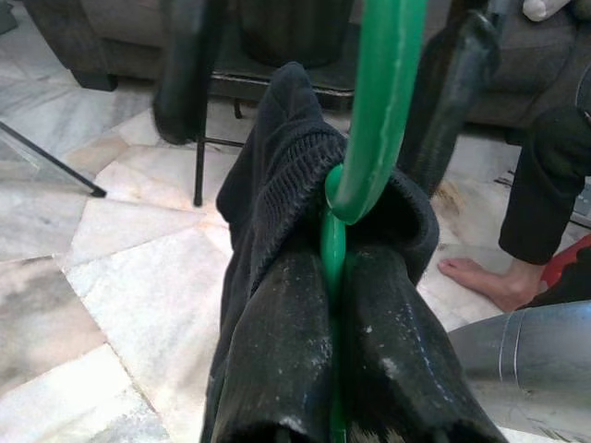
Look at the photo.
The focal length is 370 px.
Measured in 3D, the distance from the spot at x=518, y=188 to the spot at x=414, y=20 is 83.6cm.
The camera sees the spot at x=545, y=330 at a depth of 26.2cm.
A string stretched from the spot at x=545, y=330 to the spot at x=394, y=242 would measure 25.2cm.
